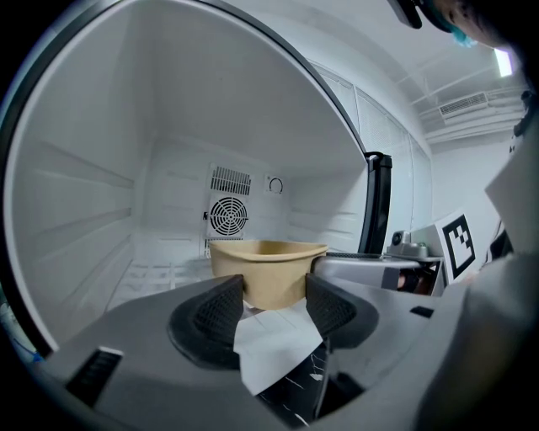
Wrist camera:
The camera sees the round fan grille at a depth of 252 mm.
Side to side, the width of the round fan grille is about 81 mm.
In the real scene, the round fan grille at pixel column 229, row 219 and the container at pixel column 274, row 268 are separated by 190 mm, point to point.
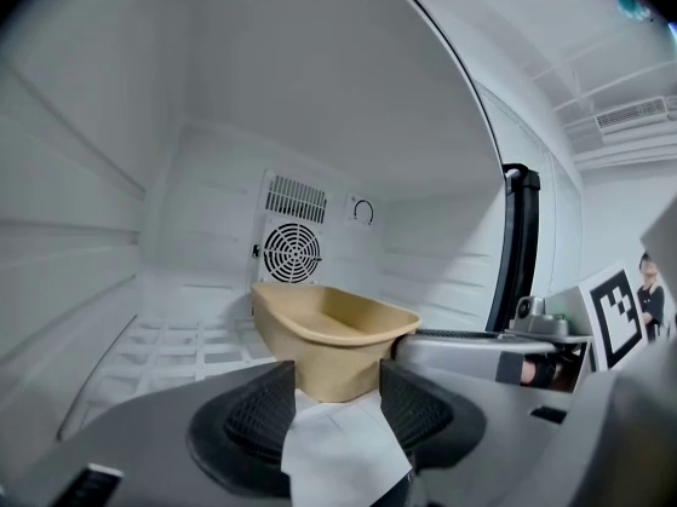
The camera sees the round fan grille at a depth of 232 mm.
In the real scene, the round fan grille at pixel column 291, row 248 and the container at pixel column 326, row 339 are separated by 164 mm, point to point.
